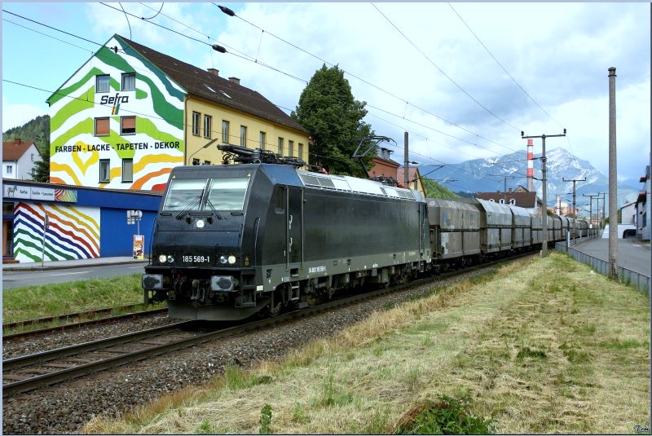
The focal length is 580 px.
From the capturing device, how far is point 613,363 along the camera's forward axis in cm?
833

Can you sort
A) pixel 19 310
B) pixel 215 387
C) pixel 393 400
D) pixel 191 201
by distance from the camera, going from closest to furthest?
pixel 393 400
pixel 215 387
pixel 191 201
pixel 19 310

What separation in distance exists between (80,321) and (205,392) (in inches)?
296

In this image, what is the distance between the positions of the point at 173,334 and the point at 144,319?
2.21 metres

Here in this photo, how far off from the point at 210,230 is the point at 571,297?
10.1 m

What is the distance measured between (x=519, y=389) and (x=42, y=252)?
1056 inches

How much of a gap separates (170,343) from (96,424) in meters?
4.31

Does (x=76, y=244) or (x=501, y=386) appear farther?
(x=76, y=244)

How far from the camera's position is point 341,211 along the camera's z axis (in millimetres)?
15469

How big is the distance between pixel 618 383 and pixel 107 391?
642 centimetres

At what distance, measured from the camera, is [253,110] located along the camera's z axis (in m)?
43.7

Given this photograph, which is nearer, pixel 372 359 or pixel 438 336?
pixel 372 359

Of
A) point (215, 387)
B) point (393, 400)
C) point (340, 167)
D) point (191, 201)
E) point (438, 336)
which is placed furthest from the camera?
point (340, 167)

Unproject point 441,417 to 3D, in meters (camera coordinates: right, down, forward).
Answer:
(1.04, 1.80, 5.23)

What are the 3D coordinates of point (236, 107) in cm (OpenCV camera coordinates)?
(-634, -781, 4112)

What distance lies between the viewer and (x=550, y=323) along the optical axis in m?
11.5

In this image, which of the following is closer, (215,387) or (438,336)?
(215,387)

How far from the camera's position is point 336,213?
49.8 feet

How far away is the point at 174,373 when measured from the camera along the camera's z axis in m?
8.57

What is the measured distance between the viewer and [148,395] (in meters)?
7.61

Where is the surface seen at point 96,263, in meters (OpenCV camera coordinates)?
(-12.04, 2.39, 30.38)

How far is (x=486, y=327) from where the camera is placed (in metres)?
11.1

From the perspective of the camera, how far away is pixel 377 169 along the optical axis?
65250mm
